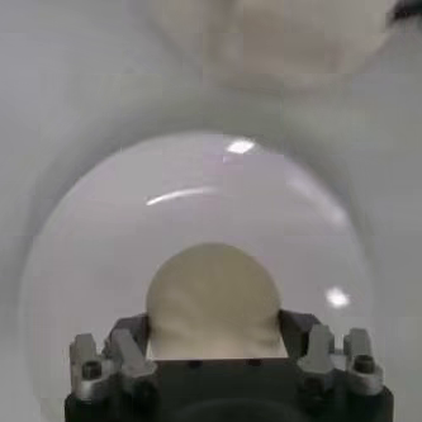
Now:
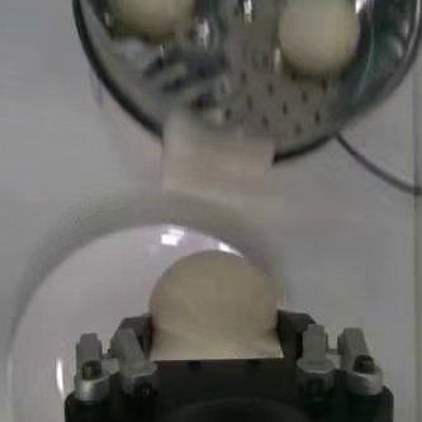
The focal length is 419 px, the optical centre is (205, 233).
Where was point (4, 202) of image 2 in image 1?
[9, 102]
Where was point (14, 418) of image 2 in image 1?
[26, 372]
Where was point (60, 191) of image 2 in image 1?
[80, 91]
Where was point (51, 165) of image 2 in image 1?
[68, 57]
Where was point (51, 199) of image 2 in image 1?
[69, 100]
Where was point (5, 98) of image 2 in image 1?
out of view
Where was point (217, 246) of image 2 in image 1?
[280, 162]
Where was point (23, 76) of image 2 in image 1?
out of view
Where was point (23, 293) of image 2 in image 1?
[35, 218]
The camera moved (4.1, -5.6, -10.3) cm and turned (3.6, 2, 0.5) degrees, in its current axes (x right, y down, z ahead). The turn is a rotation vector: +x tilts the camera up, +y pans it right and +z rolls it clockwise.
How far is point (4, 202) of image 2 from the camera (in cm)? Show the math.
In image 1: (9, 102)
Lens distortion: small
Corrected for the turn = (9, 102) rotated by (-3.6, -2, -0.5) degrees = (-7, 130)
Disparity in y = 130 - 202 = -72 px
Pixels from centre = 130 - 233 = -103 px
Depth = (focal length * move down - pixels from centre * move ahead) / disparity = (419 * (-5.6) - (-103) * (-10.3)) / (-72) = (-2346.4 - 1060.9) / (-72) = -3407.3 / (-72) = 47.3 cm
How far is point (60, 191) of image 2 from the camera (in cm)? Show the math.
In image 1: (80, 91)
Lens distortion: small
Corrected for the turn = (80, 91) rotated by (-3.6, -2, -0.5) degrees = (65, 120)
Disparity in y = 120 - 191 = -71 px
Pixels from centre = 120 - 233 = -113 px
Depth = (focal length * move down - pixels from centre * move ahead) / disparity = (419 * (-5.6) - (-113) * (-10.3)) / (-71) = (-2346.4 - 1163.9) / (-71) = -3510.3 / (-71) = 49.4 cm
